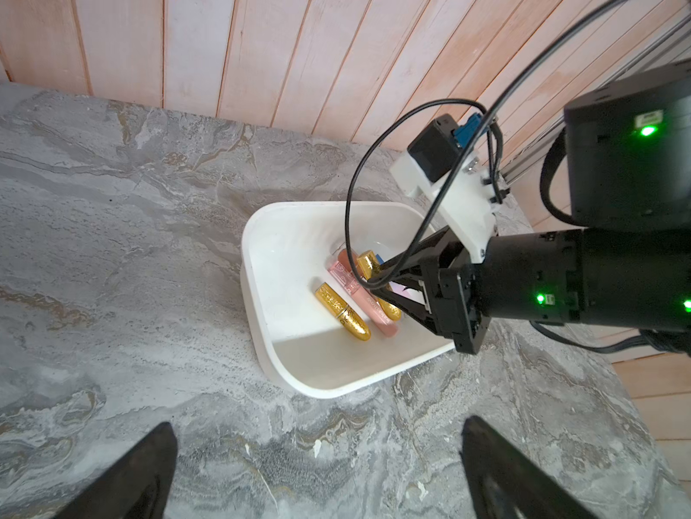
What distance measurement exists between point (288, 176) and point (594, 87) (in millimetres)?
640

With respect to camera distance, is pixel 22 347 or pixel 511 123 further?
pixel 511 123

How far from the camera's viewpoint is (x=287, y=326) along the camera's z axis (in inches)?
11.18

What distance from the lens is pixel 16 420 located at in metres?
0.164

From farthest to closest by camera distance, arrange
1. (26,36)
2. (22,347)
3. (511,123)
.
(511,123) > (26,36) > (22,347)

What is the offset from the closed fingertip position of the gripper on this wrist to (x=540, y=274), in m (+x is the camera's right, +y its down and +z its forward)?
(0.120, -0.044, 0.086)

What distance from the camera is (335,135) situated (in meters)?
0.477

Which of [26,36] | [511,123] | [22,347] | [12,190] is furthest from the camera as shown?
[511,123]

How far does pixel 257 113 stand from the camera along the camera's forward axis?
394 millimetres

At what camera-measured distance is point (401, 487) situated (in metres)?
0.274

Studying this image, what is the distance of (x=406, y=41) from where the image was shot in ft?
1.288

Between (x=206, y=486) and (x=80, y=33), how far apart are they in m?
0.392

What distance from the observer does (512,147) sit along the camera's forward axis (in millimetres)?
693

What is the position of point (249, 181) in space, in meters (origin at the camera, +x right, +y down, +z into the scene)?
(-0.117, -0.087, 0.340)

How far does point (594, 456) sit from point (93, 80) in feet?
2.538

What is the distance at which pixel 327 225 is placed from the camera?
32.2cm

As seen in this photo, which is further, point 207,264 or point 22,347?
point 207,264

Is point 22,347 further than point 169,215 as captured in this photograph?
No

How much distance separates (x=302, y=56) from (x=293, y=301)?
280mm

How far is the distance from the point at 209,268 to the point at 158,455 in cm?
21.4

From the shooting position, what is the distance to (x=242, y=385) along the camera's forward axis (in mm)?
241

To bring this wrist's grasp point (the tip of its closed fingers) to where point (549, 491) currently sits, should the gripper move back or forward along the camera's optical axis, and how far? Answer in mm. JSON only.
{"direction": "back", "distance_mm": 28}

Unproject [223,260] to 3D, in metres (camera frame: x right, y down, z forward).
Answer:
(-0.124, 0.001, 0.282)

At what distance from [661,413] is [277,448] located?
0.748 m

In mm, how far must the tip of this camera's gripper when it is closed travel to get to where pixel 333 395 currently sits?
123

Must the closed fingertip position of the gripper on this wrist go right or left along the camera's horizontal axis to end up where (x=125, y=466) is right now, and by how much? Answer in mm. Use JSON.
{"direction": "left", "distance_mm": 46}

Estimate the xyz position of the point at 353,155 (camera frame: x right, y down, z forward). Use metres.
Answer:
(0.009, -0.154, 0.466)
